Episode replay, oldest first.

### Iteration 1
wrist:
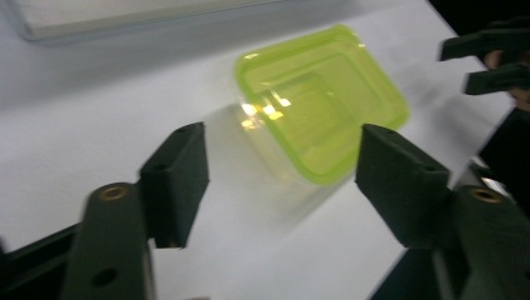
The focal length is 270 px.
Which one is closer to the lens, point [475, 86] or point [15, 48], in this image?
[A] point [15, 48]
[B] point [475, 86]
[A]
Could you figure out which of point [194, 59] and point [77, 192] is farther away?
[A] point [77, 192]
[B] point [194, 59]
[B]
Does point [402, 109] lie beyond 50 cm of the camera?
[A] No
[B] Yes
[A]

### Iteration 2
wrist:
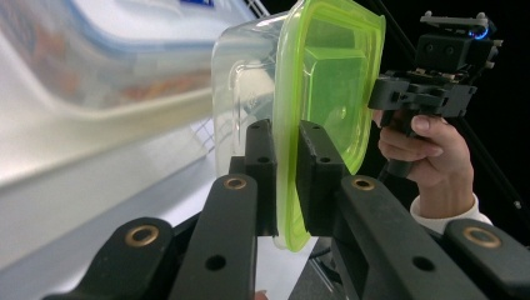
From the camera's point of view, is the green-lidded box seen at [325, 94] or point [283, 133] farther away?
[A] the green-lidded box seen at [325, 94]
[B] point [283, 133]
[A]
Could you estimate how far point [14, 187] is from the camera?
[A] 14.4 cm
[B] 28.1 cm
[B]
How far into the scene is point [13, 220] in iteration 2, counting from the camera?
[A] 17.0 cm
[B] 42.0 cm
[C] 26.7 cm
[C]
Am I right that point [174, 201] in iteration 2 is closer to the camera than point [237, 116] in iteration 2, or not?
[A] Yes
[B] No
[B]
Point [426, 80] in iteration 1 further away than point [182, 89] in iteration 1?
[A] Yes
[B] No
[A]
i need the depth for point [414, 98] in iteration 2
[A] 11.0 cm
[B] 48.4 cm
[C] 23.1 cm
[C]
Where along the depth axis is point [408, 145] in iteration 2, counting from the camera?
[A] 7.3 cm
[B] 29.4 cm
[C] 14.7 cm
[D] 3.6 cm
[B]
